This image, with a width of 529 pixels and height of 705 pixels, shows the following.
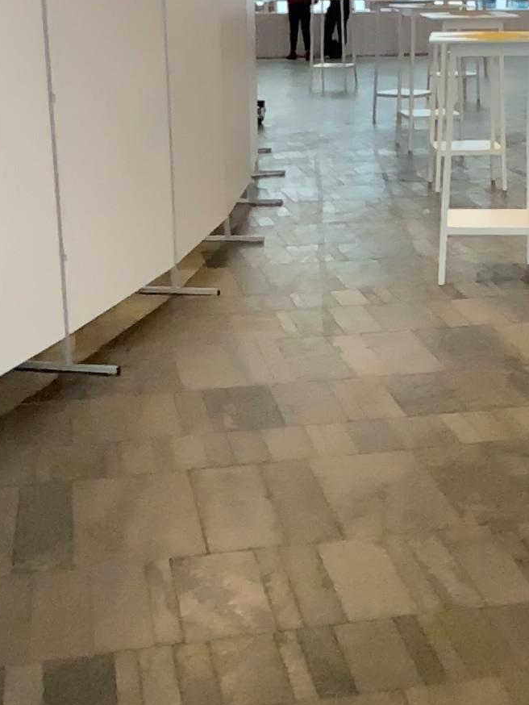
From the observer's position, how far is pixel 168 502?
12.5ft

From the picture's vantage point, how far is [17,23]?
4.52 m

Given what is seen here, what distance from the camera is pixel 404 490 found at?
12.6 feet

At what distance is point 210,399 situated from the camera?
4.68m

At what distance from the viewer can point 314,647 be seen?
2.97 metres

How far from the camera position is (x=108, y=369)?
16.6 ft

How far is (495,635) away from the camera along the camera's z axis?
299 cm

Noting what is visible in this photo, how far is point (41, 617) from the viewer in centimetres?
317

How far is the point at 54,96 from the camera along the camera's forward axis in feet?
15.8
